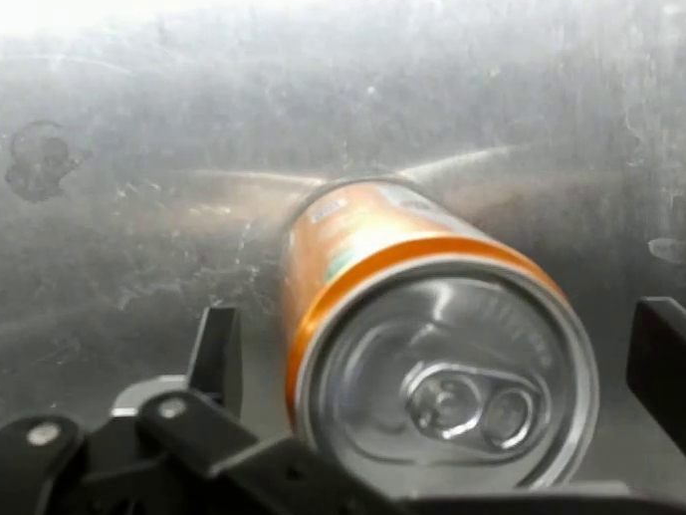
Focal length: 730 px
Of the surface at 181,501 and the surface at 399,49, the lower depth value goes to the surface at 181,501.
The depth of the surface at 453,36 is 8 inches.
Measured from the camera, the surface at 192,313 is 8 inches away.
